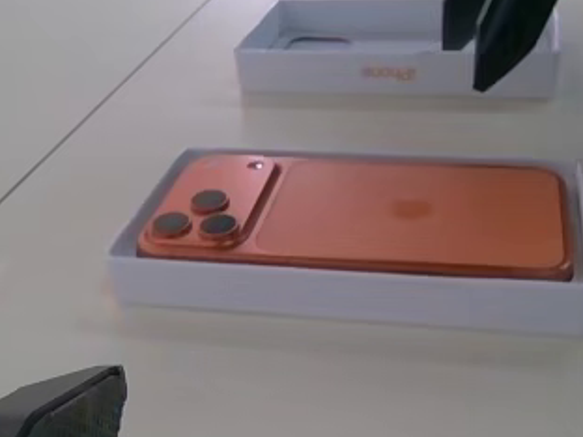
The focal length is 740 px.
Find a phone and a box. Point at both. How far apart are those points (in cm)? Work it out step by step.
Phone: pixel (440, 219), depth ≈ 27.4 cm
Box: pixel (464, 303), depth ≈ 25.5 cm
Difference in the image plane ≈ 3.2 cm
Depth difference = 27.4 - 25.5 = 1.9 cm
Distance = sqrt(difference in the image plane^2 + depth difference^2) = sqrt(3.2^2 + 1.9^2) = 3.7 cm
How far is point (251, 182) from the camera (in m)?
0.30
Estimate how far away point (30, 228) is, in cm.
34.6
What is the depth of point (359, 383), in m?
0.25
